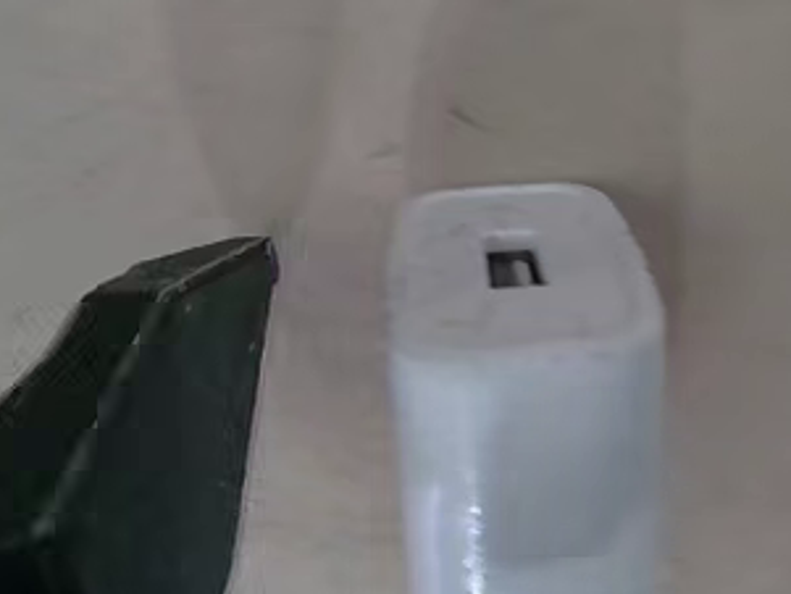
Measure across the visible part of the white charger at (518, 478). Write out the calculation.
True span ≈ 2.2 cm
Endpoints: (400, 478), (658, 478)
Span in the image = 658 − 400 = 258 px
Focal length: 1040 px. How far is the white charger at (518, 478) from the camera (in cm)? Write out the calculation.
Distance from the camera = focal length × true span ÷ span in the image = 1040 × 2.2 ÷ 258 = 8.9 cm
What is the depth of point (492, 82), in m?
0.108
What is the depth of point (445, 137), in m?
0.109
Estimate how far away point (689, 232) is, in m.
0.112
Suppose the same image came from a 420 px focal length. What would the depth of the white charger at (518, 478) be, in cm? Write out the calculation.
Distance from the camera = focal length × true span ÷ span in the image = 420 × 2.2 ÷ 258 = 3.6 cm
